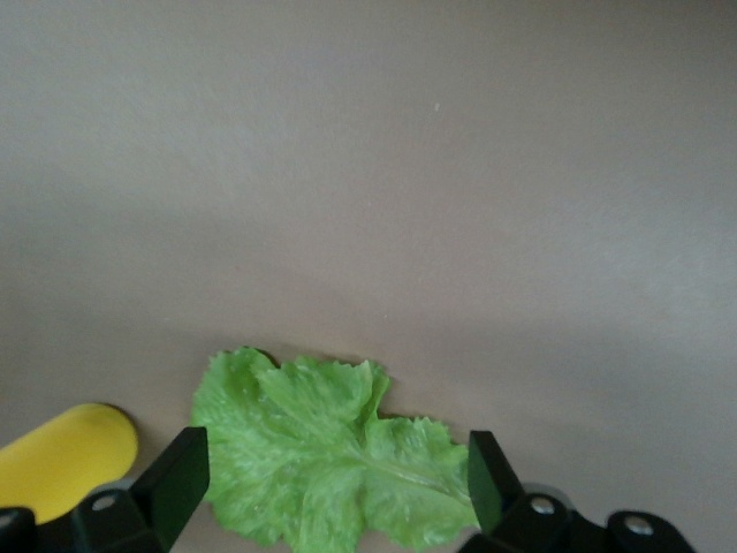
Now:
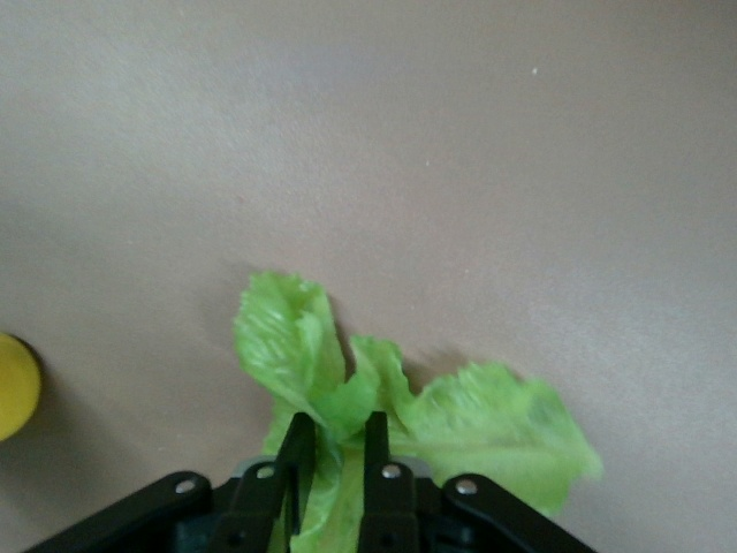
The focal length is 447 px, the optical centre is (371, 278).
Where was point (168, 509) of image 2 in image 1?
on the gripper
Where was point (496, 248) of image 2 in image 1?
[436, 259]
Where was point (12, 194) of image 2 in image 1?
[82, 306]
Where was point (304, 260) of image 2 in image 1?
[297, 303]
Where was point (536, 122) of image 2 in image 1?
[444, 154]
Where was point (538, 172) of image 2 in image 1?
[455, 192]
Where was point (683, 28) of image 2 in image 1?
[545, 46]
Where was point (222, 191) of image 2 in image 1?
[225, 268]
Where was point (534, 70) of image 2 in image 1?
[434, 113]
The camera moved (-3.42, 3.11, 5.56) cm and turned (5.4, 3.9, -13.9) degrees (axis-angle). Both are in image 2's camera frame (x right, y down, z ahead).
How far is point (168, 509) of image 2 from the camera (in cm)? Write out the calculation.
Same point in image 1: it moves with the camera, so can't triangulate
Depth by eye ≈ 10.2 cm
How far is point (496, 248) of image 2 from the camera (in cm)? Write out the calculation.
Same point in image 1: (436, 259)
Lens distortion: small
Without the rotation = (436, 259) rotated by (-5.4, -3.9, 13.9) degrees = (403, 313)
Shift in x = 403 - 496 = -93 px
Pixels from centre = 403 - 371 = 32 px
Depth = (focal length * move right - pixels from centre * move ahead) / shift = (447 * (-3.42) - 32 * 5.56) / (-93) = (-1528.74 - 177.92) / (-93) = -1706.66 / (-93) = 18.4 cm
